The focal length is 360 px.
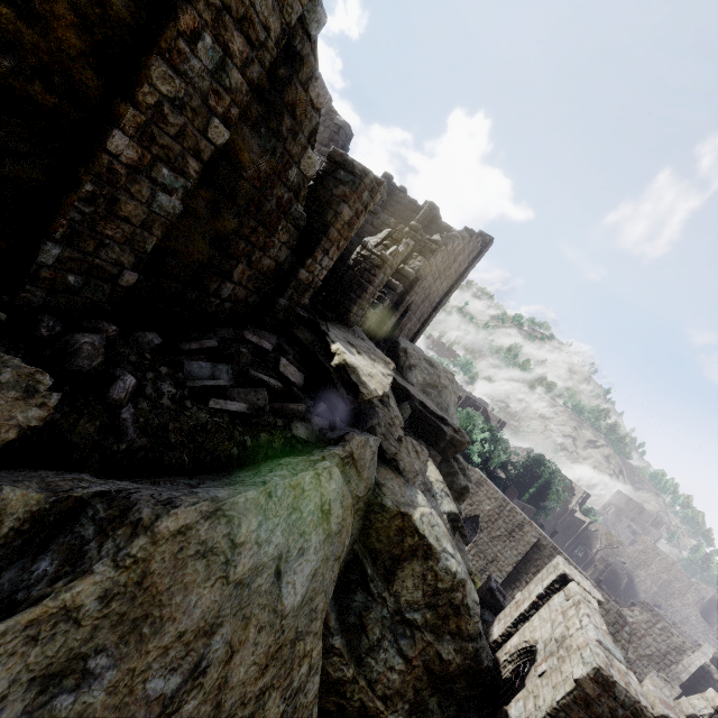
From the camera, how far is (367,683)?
306 inches

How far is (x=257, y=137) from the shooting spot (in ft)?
20.9

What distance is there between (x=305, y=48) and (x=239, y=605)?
28.1 feet

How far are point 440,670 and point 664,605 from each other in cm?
8455

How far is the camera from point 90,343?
16.3ft

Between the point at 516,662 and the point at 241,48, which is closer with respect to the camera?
the point at 241,48

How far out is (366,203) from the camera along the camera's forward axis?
9977 mm

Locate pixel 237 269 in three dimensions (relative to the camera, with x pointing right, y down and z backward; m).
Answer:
(-2.74, -2.01, -8.09)

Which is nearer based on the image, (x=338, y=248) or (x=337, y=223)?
(x=337, y=223)

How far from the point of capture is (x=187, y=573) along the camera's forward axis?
403 centimetres

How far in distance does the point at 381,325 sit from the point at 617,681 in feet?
48.9

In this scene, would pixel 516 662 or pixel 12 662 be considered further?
pixel 516 662

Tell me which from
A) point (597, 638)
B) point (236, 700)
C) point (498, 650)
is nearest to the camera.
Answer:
point (236, 700)

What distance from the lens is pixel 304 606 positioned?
6.05 metres

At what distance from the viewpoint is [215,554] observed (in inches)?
168

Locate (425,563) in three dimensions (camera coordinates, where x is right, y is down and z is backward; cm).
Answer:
(168, 515, -902)

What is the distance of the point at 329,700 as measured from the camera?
24.2ft

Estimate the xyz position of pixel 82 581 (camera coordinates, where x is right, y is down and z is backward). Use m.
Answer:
(-2.44, 1.97, -3.17)

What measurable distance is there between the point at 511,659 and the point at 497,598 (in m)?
5.52

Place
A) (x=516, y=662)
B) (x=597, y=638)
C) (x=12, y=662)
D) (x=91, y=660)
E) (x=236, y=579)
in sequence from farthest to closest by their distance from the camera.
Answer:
1. (x=516, y=662)
2. (x=597, y=638)
3. (x=236, y=579)
4. (x=91, y=660)
5. (x=12, y=662)

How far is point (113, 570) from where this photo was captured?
3.33 metres

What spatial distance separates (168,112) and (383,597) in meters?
10.3

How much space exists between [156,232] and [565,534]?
92.6 metres
